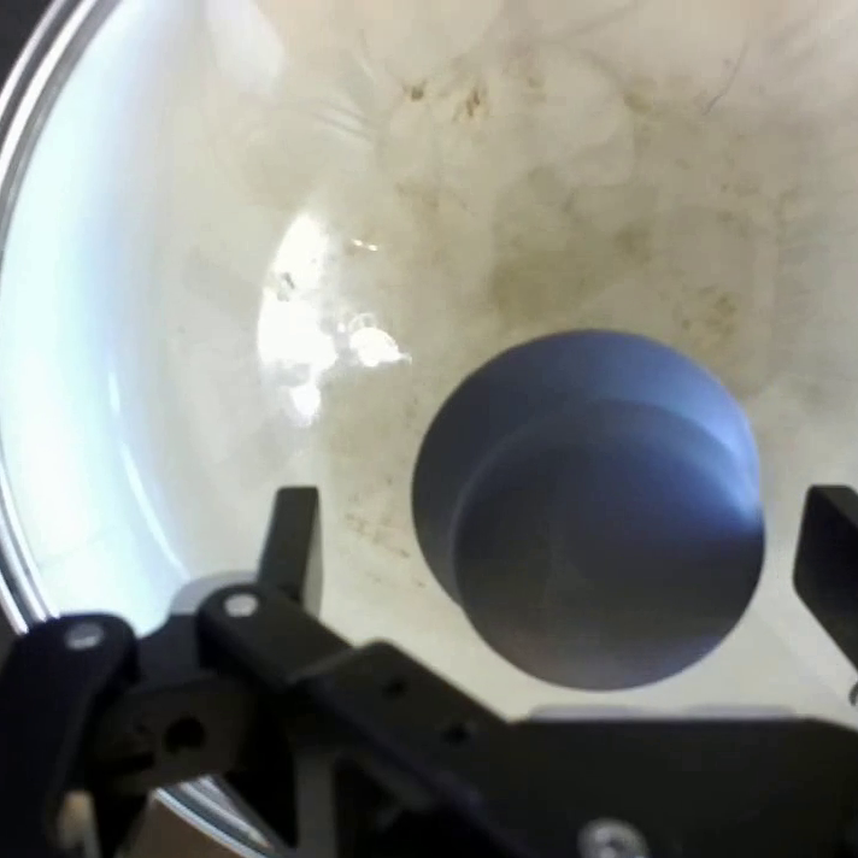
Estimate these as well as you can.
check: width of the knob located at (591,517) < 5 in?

Yes

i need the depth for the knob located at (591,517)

About 14.5 cm

